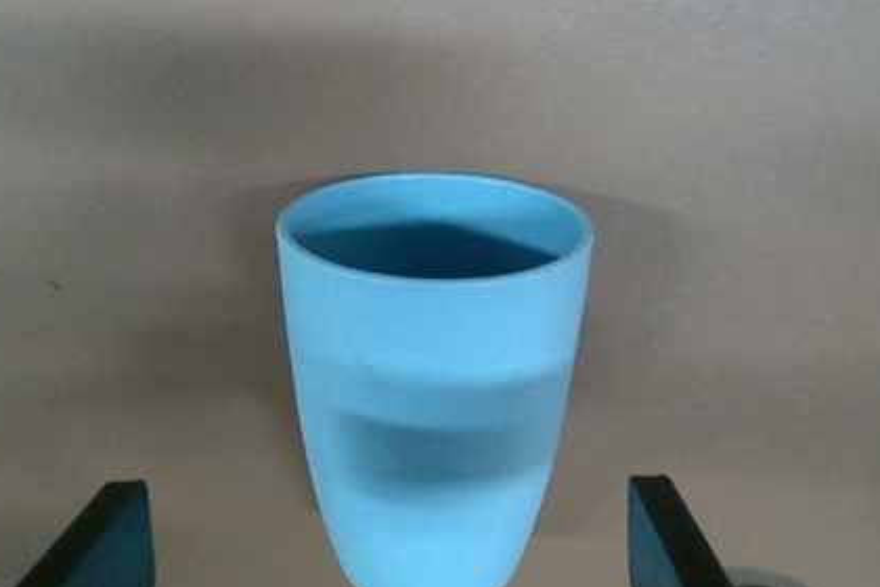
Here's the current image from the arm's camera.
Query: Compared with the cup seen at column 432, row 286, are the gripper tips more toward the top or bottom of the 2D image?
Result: bottom
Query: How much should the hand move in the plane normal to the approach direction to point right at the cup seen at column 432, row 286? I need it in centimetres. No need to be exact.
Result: right 1 cm, then up 4 cm
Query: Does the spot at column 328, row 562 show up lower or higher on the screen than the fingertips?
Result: lower
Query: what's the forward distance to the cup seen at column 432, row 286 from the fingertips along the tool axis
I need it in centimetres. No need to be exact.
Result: 3 cm
